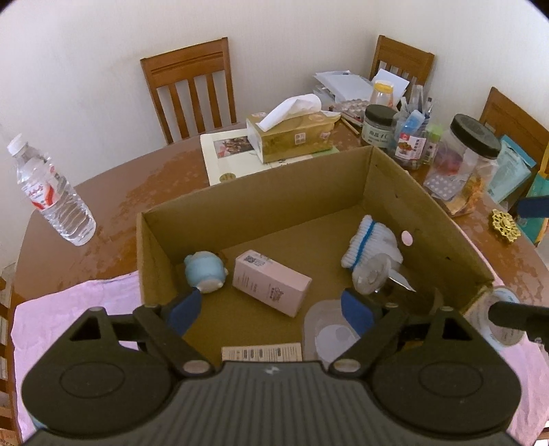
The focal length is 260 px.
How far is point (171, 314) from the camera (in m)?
0.095
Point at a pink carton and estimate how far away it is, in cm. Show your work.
Pixel: (271, 282)
Edge pixels: (234, 265), (303, 298)
Apparent span = √((303 - 234)² + (298 - 265)²) = 76 px
Physical span ≈ 7.6 cm
Depth = focal length · physical span / apparent span = 260 · 7.6 / 76 = 26.0 cm
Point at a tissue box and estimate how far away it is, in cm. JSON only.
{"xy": [292, 134], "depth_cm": 36.7}
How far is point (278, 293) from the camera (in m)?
0.241
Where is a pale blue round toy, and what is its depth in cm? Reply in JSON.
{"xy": [205, 271], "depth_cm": 25.1}
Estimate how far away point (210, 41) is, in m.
0.803
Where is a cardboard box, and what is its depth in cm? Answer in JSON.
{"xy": [261, 192], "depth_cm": 26.8}
